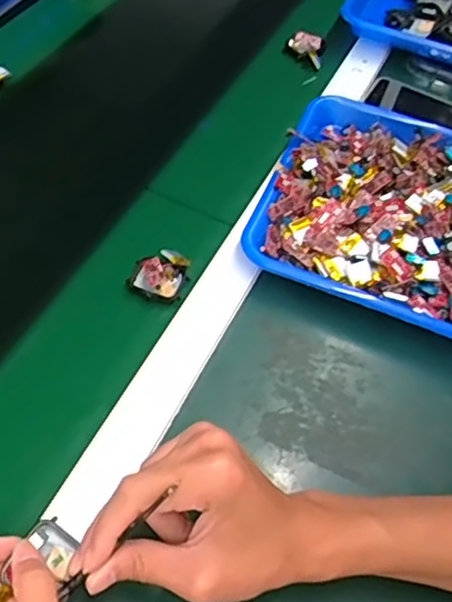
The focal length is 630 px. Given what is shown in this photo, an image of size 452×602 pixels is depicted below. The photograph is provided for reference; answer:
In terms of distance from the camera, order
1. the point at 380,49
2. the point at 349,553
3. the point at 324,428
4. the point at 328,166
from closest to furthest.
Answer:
the point at 349,553, the point at 324,428, the point at 328,166, the point at 380,49

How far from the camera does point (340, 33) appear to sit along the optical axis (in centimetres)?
74.1

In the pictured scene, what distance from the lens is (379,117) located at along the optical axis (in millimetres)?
632

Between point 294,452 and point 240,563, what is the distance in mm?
131

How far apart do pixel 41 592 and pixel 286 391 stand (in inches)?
8.96

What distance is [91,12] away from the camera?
75.6cm

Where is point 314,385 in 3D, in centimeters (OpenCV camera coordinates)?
(6.6, 6.4, 48.8)

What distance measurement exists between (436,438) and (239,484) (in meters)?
0.207

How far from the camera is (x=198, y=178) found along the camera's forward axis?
605 mm

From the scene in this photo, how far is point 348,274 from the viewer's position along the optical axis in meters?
0.520

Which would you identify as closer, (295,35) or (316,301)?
(316,301)

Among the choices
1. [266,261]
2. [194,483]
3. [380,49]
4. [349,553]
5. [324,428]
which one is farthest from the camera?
[380,49]

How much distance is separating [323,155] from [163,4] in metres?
0.839

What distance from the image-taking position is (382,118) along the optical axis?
63.2 cm

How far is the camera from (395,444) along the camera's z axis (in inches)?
18.36

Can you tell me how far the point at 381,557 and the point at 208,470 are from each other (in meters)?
0.119

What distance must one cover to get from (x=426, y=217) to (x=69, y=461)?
35.6cm

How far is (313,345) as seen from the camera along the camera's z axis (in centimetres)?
50.8

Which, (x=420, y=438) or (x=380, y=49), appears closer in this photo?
(x=420, y=438)

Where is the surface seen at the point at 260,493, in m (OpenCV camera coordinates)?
(0.017, 0.100, 0.335)

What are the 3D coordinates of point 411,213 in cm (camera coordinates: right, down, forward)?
(15.8, -7.6, 55.5)

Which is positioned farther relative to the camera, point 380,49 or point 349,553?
point 380,49

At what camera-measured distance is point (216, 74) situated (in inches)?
51.67
